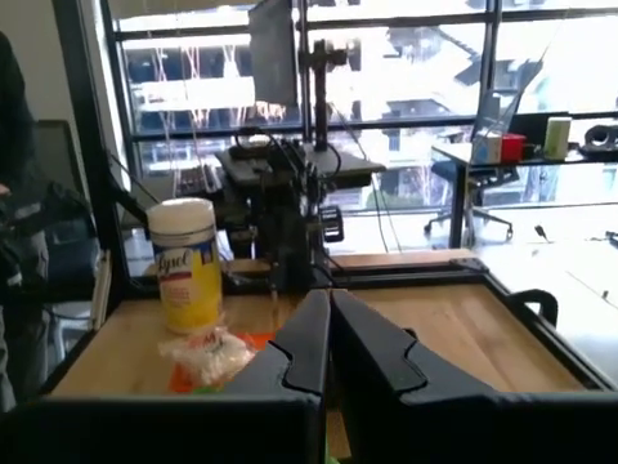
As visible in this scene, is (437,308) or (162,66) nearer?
(437,308)

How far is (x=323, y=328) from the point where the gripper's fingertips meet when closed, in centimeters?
3.0

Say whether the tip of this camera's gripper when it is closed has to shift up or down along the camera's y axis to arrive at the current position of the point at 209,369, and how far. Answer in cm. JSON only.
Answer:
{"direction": "down", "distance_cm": 14.5}

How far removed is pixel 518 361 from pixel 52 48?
3.53m

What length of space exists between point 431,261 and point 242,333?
0.45 m

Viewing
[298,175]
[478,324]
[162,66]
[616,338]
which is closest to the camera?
[298,175]

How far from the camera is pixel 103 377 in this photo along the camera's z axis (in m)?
0.60

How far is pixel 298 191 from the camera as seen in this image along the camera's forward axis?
0.65 metres

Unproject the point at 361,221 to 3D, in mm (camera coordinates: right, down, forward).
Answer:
(461, -98, 3733)

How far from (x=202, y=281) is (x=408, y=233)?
296.1 cm

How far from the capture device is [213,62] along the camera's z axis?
135.95 inches

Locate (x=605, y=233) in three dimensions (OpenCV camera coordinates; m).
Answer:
(2.416, 0.015, 3.455)

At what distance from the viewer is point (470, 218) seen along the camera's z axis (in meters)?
3.05

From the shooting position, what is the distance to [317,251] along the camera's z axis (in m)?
0.84

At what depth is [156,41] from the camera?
3.38 metres

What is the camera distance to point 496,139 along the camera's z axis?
232.4cm

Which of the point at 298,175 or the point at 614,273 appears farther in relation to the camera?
the point at 614,273

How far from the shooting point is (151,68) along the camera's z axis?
344.5 centimetres

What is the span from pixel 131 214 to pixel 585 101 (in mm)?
4024

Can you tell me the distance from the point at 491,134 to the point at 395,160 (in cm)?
133.3

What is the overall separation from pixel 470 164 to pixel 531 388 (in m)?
2.09

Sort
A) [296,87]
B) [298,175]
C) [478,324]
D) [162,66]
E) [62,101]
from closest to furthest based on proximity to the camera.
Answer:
[298,175] → [478,324] → [296,87] → [62,101] → [162,66]

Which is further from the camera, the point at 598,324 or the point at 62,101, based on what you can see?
the point at 62,101

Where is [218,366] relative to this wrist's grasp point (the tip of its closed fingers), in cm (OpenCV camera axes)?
(-11.6, 14.4, 39.0)

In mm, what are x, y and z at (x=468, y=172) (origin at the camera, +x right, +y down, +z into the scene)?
(980, -370, 2607)

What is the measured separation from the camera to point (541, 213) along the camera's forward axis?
12.118ft

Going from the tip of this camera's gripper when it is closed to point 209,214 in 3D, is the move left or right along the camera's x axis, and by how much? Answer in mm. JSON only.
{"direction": "left", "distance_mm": 169}
